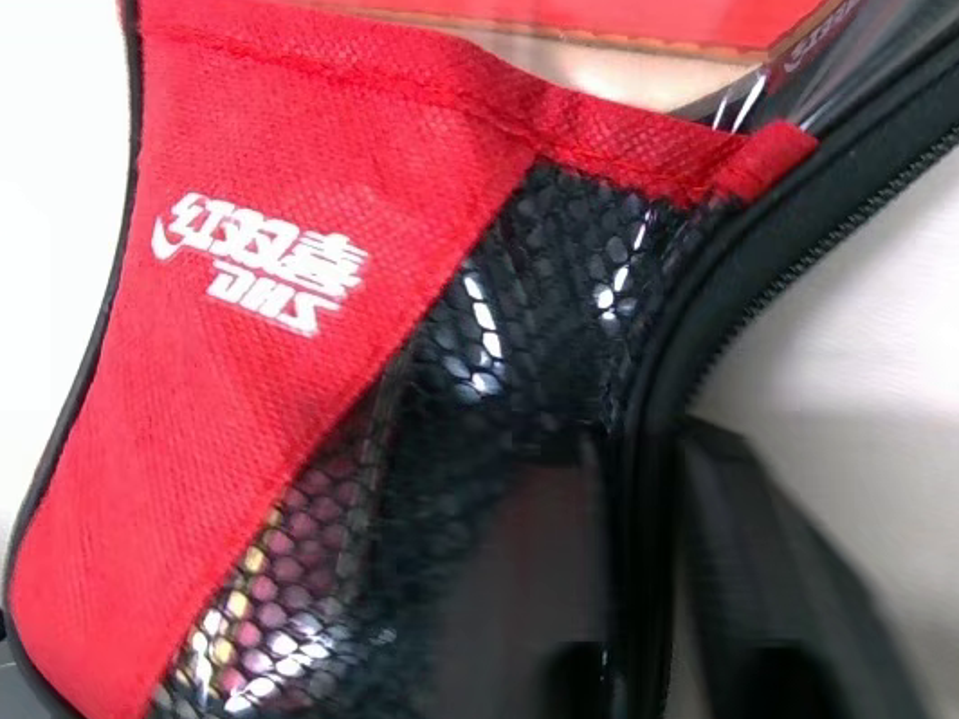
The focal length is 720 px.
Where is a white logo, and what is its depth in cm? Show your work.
Location: (283, 273)
Edge pixels: (235, 304), (272, 218)
Apparent size = sqrt((272 - 235)^2 + (304 - 218)^2) = 94 px
True size ≈ 1.4 cm
Depth = focal length * true size / apparent size = 720 * 1.4 / 94 = 10.7 cm
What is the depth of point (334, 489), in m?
0.10
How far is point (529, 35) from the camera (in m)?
0.11
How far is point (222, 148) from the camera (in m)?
0.11
